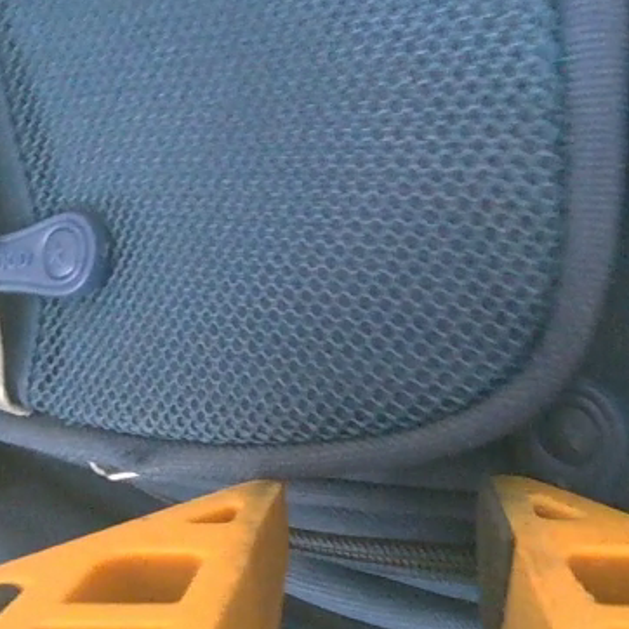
<question>Where's the bag at (x=318, y=103) relative to you, gripper frame, all three ways? I need it in millimetres. Roughly is fine. Number only. Count right and up and forward as positive.</question>
<answer>[-8, +53, +12]</answer>
<question>Say whether the woven fabric at (x=278, y=59) is less than 25 mm from the pincer tips. (Y/N)</question>
<answer>N.</answer>
